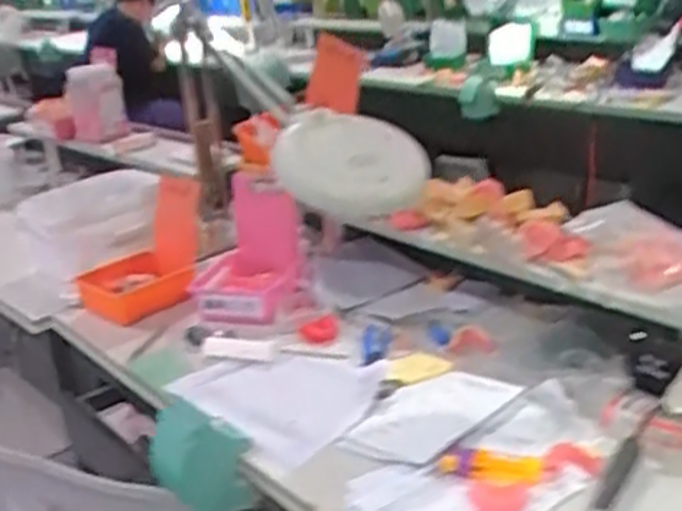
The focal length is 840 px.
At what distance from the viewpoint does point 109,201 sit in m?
1.803

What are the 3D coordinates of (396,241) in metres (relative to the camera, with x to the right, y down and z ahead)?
(0.091, -0.022, 1.369)

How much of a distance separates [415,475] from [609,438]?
242 mm

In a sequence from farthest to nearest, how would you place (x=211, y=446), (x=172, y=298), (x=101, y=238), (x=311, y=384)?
(x=101, y=238)
(x=172, y=298)
(x=311, y=384)
(x=211, y=446)

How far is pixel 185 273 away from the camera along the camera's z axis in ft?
4.748

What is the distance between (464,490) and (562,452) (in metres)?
0.123

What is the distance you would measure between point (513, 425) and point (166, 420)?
438mm

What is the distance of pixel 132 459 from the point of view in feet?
4.747

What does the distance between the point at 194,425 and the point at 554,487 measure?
1.409ft

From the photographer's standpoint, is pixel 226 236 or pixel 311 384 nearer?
pixel 311 384

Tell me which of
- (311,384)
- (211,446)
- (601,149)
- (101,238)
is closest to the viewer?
(211,446)

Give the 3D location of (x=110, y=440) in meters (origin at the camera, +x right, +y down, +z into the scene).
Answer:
(-0.400, 0.322, 1.461)

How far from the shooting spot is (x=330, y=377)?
4.118ft

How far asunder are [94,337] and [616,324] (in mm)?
920

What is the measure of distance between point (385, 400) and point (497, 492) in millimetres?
252

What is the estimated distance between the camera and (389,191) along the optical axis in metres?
1.199

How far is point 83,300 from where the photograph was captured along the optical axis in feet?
4.971

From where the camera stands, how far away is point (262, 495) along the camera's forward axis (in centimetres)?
104.1

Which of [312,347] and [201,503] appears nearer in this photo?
[201,503]

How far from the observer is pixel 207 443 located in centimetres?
103.0

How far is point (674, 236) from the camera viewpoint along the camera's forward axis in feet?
3.823

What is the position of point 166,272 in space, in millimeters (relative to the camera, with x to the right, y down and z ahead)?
(-314, 30, 1518)

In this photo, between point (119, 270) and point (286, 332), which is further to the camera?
point (119, 270)
